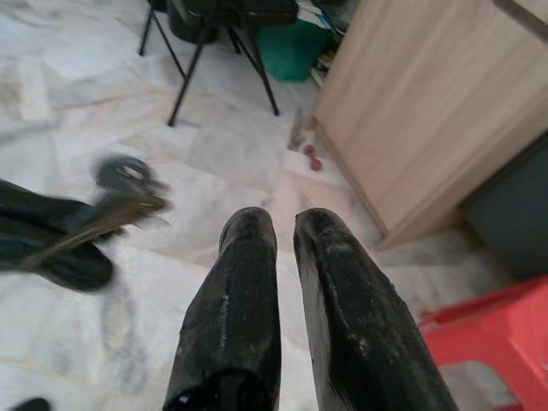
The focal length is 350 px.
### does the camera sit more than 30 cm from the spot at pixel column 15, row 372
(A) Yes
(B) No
A

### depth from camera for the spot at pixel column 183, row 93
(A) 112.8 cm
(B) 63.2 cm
A

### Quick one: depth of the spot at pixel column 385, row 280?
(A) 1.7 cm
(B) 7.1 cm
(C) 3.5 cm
B

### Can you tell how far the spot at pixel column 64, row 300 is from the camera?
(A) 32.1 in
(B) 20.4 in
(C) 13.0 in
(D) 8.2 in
A

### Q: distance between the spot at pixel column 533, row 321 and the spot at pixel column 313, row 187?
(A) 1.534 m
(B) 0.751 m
B

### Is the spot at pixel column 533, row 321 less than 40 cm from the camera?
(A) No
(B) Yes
A

